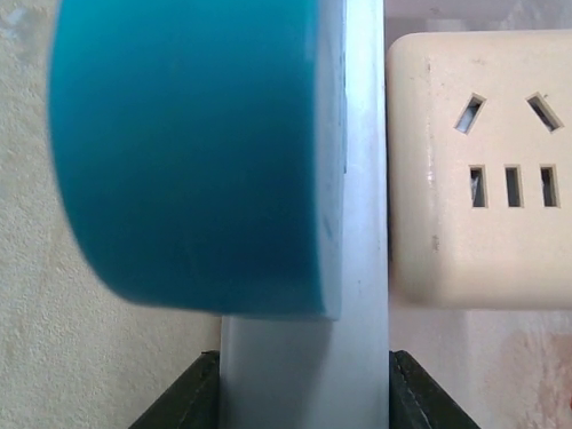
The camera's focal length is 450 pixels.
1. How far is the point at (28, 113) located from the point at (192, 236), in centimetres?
Estimated: 10.3 cm.
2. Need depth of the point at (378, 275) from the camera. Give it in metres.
It's about 0.082 m away.
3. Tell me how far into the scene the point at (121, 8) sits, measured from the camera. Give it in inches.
Roughly 1.8 in.
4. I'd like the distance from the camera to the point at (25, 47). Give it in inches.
5.0 in.
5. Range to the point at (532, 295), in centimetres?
Its depth is about 8.2 cm.
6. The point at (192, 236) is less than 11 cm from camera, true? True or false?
True.
